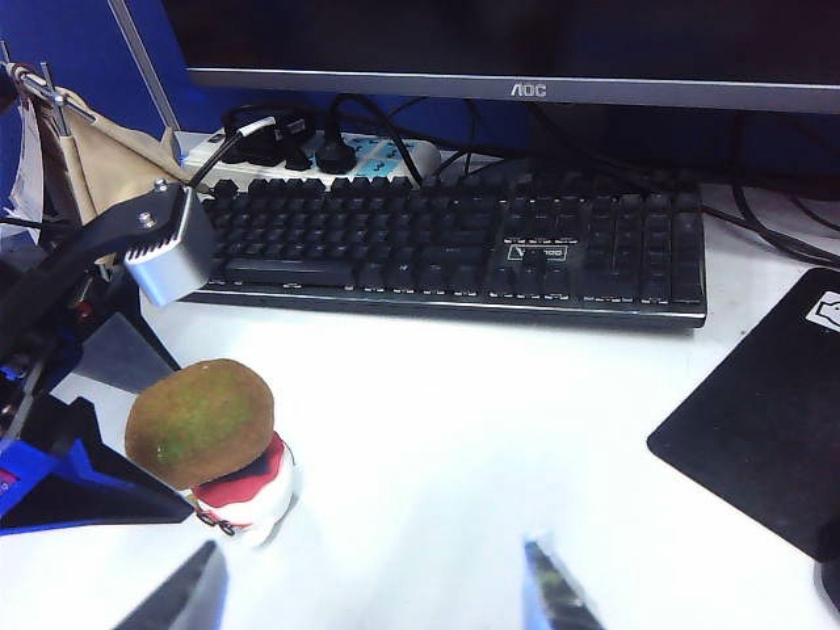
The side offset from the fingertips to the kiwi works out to 0.10 m to the left.
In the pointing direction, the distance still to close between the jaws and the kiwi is 0.15 m.
